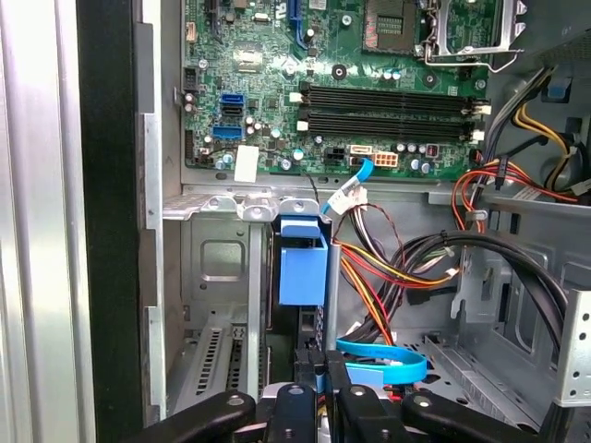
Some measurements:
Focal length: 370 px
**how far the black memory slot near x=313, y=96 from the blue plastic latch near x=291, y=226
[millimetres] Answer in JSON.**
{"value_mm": 165}

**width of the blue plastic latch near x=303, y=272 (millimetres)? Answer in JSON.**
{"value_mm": 21}

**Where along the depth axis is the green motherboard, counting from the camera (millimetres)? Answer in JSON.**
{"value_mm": 286}

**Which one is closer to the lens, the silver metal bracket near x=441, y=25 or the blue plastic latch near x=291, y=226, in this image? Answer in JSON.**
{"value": "blue plastic latch"}

